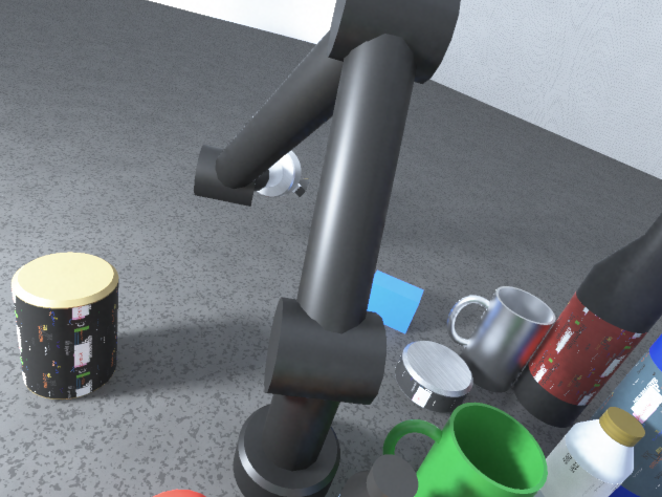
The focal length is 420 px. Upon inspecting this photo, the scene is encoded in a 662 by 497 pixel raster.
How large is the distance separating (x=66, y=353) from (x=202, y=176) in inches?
9.82

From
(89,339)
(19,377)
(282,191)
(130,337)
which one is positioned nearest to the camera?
(89,339)

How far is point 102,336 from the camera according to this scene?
0.35 m

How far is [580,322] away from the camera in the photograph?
45.3 centimetres

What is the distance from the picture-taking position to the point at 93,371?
36.6 cm

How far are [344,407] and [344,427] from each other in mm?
24

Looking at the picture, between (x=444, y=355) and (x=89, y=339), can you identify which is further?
(x=444, y=355)

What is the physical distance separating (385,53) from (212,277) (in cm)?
39.6

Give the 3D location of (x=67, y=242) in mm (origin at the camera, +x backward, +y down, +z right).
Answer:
(-554, -8, -345)

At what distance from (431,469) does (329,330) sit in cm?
15.5

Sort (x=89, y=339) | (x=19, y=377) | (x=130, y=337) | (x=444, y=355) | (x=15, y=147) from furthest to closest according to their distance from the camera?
(x=15, y=147), (x=444, y=355), (x=130, y=337), (x=19, y=377), (x=89, y=339)

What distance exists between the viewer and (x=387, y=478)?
261 mm

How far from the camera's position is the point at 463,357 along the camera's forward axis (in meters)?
0.55

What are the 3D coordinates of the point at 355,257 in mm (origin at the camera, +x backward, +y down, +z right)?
(-276, 6, 16)

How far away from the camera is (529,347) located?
0.49 metres

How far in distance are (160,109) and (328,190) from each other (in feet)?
3.39

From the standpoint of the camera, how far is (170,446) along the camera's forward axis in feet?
1.18

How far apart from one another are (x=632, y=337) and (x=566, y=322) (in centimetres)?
6.1

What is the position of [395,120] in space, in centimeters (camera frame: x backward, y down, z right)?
(-27.7, -8.4, 4.2)

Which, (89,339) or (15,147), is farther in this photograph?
(15,147)

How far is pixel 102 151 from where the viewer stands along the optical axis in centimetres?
82.0

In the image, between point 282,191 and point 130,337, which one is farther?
point 282,191

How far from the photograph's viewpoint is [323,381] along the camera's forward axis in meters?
0.27
